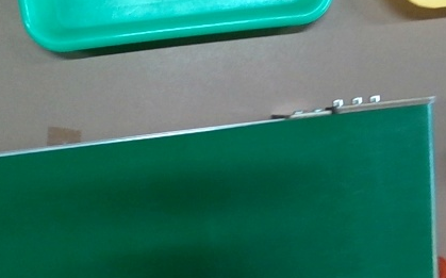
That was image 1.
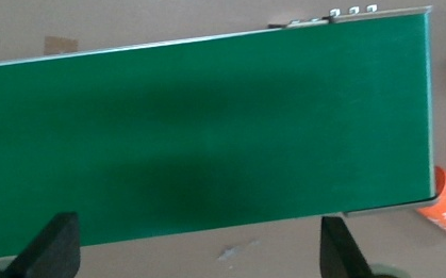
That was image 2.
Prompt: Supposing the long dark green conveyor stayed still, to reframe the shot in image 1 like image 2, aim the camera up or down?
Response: down

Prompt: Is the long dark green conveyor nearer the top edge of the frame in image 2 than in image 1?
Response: yes

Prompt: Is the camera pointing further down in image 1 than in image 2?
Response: no

